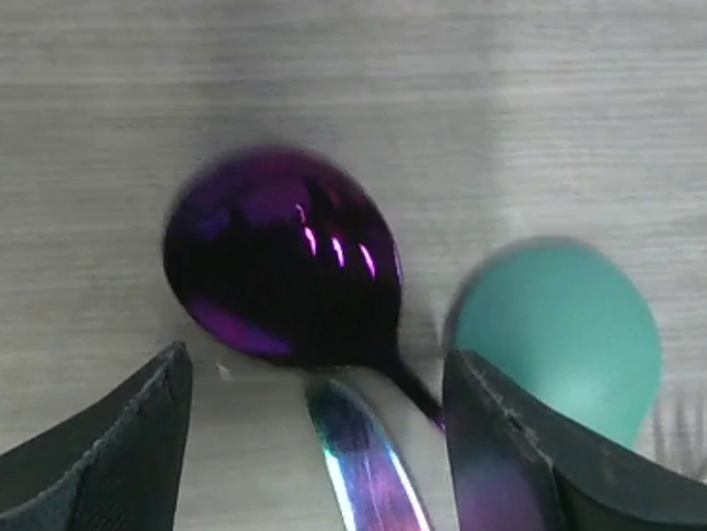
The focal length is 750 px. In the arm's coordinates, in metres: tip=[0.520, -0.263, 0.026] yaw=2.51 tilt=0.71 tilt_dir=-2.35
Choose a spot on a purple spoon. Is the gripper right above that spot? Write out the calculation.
Purple spoon: pixel (282, 252)
Spot straight below the gripper: (322, 360)
Error right in the image ≈ -0.008 m
Error up in the image ≈ 0.023 m
Image right, in the arm's axes = (cos(yaw), sin(yaw)) = (cos(2.51), sin(2.51)) = (-0.807, 0.590)
Image up, in the arm's axes = (-sin(yaw), cos(yaw)) = (-0.590, -0.807)
Move = error right × image right + error up × image up = -0.008 × (-0.807, 0.590) + 0.023 × (-0.590, -0.807) = (-0.007, -0.023) m
Goal = tip + move = (0.520, -0.263) + (-0.007, -0.023) = (0.513, -0.286) m
Length of the move = √((-0.007)² + (-0.023)²) = 0.024 m
Lined up (within 0.02 m)? 0.024 ≥ 0.02, so no
